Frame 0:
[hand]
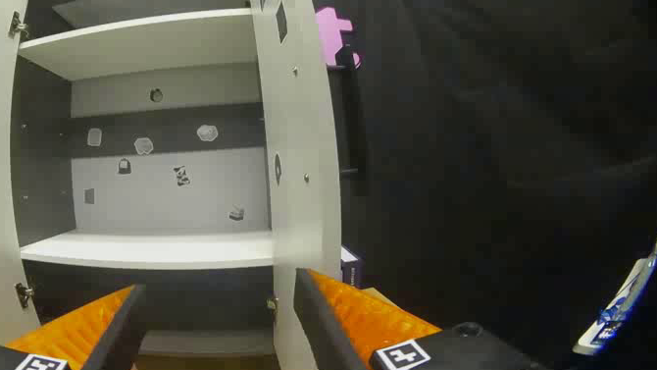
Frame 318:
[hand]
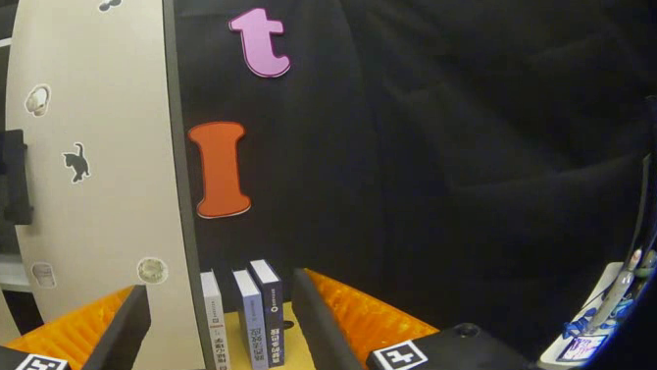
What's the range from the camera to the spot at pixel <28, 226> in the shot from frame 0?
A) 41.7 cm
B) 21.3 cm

A

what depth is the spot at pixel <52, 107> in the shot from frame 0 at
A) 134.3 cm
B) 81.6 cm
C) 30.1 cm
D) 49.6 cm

D

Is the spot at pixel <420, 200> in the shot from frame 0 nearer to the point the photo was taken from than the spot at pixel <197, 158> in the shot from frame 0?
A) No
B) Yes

A

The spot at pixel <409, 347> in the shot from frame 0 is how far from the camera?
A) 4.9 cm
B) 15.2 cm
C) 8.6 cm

C

